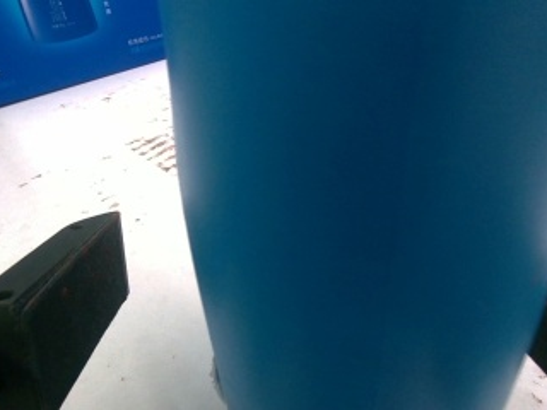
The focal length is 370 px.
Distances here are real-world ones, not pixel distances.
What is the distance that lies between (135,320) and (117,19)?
0.346 metres

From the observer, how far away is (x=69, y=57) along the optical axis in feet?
1.203

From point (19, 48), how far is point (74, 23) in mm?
56

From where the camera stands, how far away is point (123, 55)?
1.299ft

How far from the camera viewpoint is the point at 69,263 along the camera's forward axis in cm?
6.8

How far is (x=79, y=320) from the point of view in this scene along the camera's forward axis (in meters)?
0.070

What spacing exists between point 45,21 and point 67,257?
0.374 m

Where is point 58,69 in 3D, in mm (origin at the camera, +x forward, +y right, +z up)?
(366, -216, 137)

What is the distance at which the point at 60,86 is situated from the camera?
37.4cm

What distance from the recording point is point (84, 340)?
2.84 inches

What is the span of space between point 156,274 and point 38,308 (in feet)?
0.376

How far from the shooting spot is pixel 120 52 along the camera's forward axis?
393 mm

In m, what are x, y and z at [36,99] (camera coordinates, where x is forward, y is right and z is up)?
(0.365, -0.238, 0.106)

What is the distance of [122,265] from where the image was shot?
0.087 meters

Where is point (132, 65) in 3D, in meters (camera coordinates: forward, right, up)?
(0.406, -0.156, 0.154)

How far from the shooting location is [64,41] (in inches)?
14.12

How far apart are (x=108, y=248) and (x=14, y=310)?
2.7 centimetres
